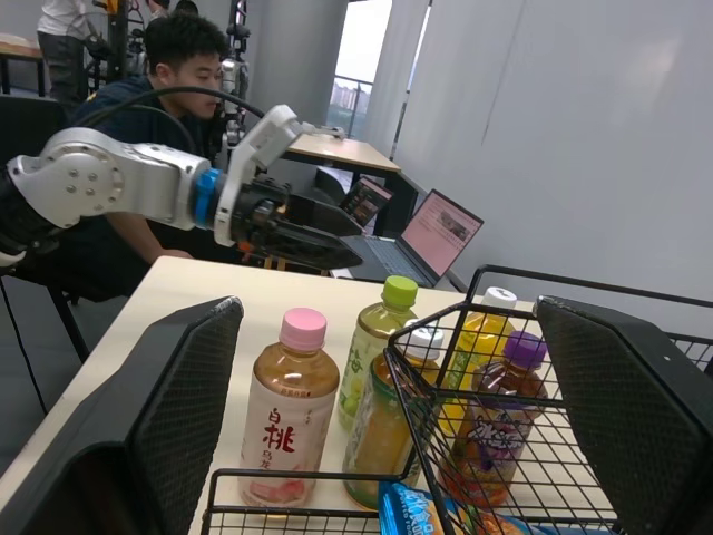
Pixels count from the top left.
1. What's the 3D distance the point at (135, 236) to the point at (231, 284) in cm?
55.9 centimeters.
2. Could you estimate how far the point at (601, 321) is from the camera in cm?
7.9 centimeters.
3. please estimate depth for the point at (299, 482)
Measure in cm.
31.7 centimeters.
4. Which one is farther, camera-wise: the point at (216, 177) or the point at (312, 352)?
The point at (216, 177).
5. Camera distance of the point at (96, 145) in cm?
31.2 centimeters.
